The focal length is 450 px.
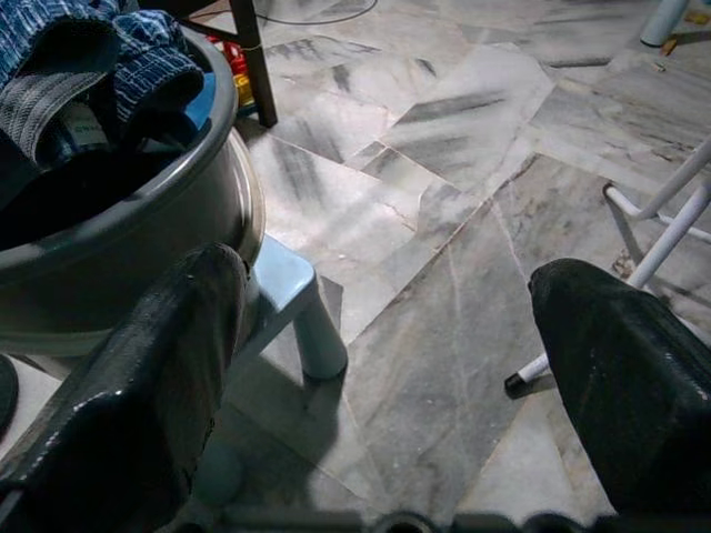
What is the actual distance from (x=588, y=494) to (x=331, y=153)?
902 mm

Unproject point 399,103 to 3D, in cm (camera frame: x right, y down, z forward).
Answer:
(12.5, -45.5, 129.0)

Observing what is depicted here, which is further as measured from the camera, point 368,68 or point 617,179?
point 368,68

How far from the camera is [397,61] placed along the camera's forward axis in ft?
4.68

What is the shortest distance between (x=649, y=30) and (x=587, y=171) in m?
0.71

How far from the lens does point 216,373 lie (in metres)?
0.08

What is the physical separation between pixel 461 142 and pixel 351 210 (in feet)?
1.23

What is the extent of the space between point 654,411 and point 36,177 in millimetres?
328

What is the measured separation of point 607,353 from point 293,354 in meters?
0.80

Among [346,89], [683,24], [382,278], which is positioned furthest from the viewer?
[683,24]

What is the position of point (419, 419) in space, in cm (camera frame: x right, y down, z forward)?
(10.9, 26.8, 77.1)

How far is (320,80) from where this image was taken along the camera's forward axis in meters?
1.38

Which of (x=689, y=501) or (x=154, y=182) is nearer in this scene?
(x=689, y=501)

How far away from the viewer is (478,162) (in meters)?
1.14

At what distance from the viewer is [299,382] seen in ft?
2.67

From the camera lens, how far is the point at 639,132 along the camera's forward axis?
1198 mm

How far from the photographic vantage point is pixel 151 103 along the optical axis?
0.30 meters

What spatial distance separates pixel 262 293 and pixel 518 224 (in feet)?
2.13

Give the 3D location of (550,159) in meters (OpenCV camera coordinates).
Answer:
(0.494, -0.262, 1.140)

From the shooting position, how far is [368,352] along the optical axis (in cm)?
84.3

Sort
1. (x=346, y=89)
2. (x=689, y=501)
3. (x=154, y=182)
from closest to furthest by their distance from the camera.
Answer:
(x=689, y=501) → (x=154, y=182) → (x=346, y=89)

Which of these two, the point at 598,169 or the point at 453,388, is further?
the point at 598,169

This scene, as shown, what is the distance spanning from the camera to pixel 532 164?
1.13 meters
